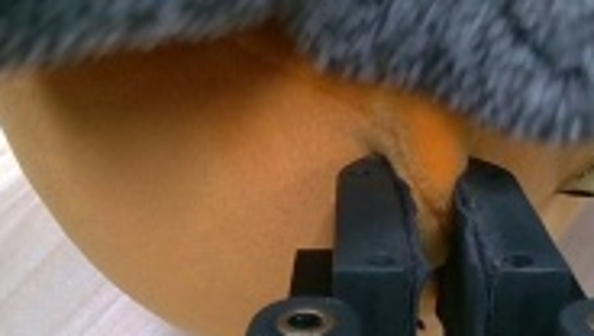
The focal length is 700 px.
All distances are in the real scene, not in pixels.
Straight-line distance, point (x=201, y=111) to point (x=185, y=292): 0.03 m.
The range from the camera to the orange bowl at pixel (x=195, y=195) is 0.12 m.
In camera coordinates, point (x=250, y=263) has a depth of 0.12 m.
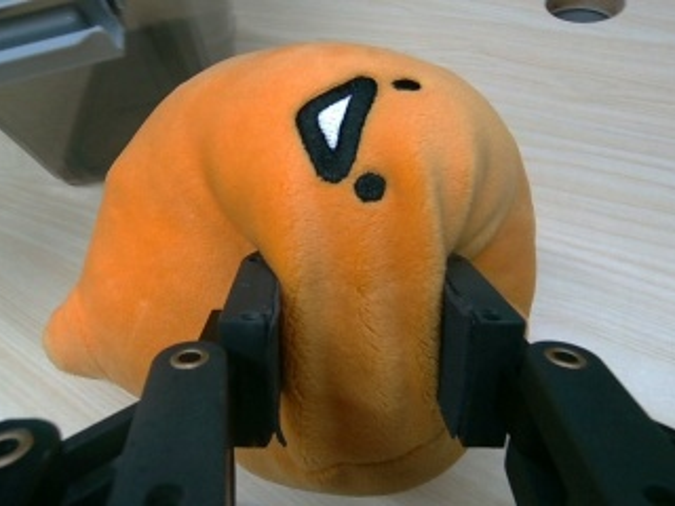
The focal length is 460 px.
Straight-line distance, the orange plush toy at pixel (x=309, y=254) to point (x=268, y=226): 0.01 m.
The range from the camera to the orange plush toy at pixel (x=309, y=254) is 0.08 m.
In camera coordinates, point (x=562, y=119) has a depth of 0.27 m.
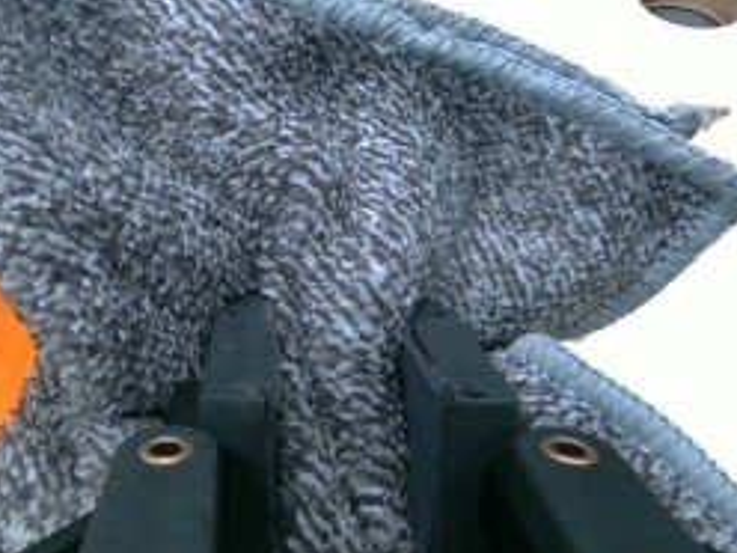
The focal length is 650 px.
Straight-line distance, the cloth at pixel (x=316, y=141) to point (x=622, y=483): 0.06 m.
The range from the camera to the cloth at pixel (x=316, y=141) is 0.10 m.
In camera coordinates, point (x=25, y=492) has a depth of 0.08 m.
